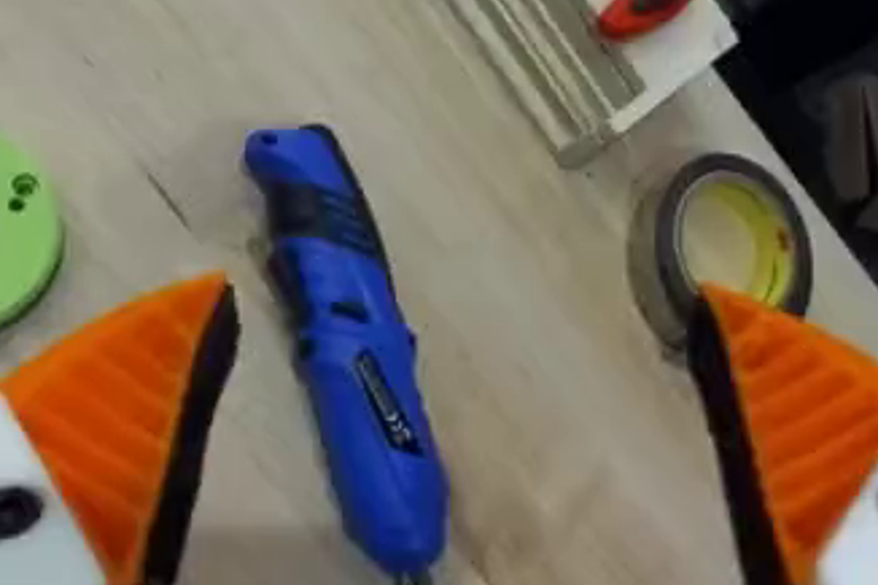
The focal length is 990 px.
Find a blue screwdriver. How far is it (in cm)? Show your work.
Location: (329, 270)
Opposite edges: (306, 383), (412, 351)
Span in the image = sqrt((412 - 306)^2 + (383 - 351)^2) = 111 px
True span ≈ 4.8 cm
Distance = focal length * true span / span in the image = 990 * 4.8 / 111 = 42.8 cm
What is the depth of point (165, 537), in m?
0.14
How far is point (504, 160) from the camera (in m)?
0.52
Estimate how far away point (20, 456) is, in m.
0.13
